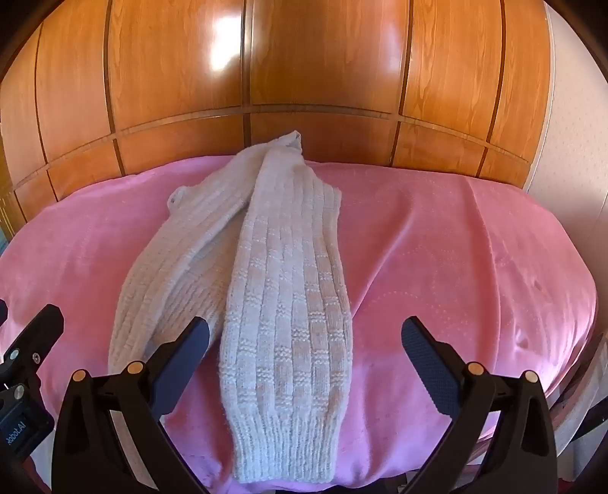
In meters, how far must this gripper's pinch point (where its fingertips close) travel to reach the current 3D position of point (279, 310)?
0.056

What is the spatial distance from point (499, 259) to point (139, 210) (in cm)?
61.8

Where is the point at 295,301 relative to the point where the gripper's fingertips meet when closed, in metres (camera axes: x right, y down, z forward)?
(-0.007, 0.004, 0.069)

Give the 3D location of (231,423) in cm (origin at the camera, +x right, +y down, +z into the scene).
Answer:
(-4.6, 11.1, 11.9)

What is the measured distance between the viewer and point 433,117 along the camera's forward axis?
456mm

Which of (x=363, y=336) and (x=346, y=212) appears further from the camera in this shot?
(x=346, y=212)

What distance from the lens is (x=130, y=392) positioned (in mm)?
48

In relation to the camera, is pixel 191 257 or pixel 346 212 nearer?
pixel 191 257

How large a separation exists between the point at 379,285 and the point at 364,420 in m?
0.136

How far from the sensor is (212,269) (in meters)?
0.203

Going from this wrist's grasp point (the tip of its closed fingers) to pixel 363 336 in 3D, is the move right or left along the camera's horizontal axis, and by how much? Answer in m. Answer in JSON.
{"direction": "right", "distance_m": 0.052}

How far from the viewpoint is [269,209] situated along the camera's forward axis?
0.277m

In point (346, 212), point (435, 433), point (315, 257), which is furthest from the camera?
point (346, 212)

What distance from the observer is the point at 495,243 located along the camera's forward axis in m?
0.304

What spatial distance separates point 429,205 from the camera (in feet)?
1.219

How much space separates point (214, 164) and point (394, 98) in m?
0.447

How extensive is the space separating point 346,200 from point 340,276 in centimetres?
17.3

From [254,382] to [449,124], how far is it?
0.680m

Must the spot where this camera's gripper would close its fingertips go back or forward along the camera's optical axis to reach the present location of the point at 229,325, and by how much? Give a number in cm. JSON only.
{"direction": "forward", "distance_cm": 2.6}

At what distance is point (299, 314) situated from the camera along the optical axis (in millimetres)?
190

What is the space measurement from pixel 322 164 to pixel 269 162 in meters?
0.172

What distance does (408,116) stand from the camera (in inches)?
18.25

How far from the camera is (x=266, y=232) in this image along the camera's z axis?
0.238m

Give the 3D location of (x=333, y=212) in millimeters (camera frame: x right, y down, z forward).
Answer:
(41, -57, 316)

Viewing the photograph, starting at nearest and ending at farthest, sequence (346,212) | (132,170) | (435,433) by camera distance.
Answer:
(435,433)
(346,212)
(132,170)

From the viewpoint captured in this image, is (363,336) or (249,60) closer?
(363,336)

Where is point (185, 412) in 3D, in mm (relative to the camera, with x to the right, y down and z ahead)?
(-93, 126, 138)
